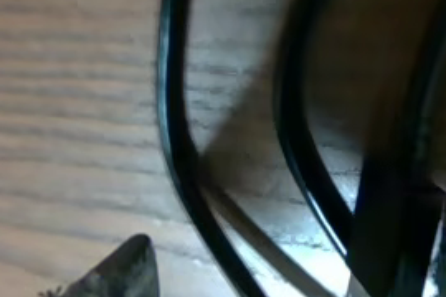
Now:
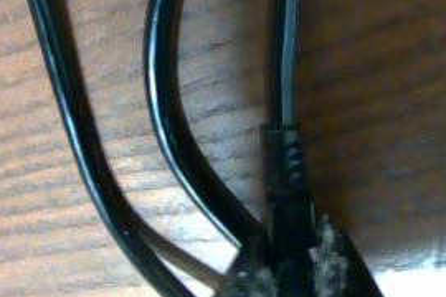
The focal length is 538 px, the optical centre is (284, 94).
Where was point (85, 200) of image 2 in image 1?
[145, 122]
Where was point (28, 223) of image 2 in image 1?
[70, 129]
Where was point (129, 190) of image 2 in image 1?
[195, 125]
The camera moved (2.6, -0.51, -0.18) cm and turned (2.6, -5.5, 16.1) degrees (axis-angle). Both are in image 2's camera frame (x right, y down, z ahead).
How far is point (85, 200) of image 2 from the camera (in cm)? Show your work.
In image 1: (145, 122)
Lens distortion: small
Without the rotation = (145, 122) rotated by (-2.6, 5.5, -16.1) degrees = (214, 175)
Shift in x = 214 - 85 = 129 px
Pixels from centre = 214 - 284 = -70 px
Depth = (focal length * move right - pixels from centre * move ahead) / shift = (538 * 2.6 - (-70) * (-0.18)) / 129 = (1398.8 - 12.6) / 129 = 1386.2 / 129 = 10.7 cm
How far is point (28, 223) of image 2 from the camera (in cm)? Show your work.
In image 1: (70, 129)
Lens distortion: small
Without the rotation = (70, 129) rotated by (-2.6, 5.5, -16.1) degrees = (147, 201)
Shift in x = 147 - 28 = 119 px
Pixels from centre = 147 - 284 = -137 px
Depth = (focal length * move right - pixels from centre * move ahead) / shift = (538 * 2.6 - (-137) * (-0.18)) / 119 = (1398.8 - 24.66) / 119 = 1374.14 / 119 = 11.5 cm
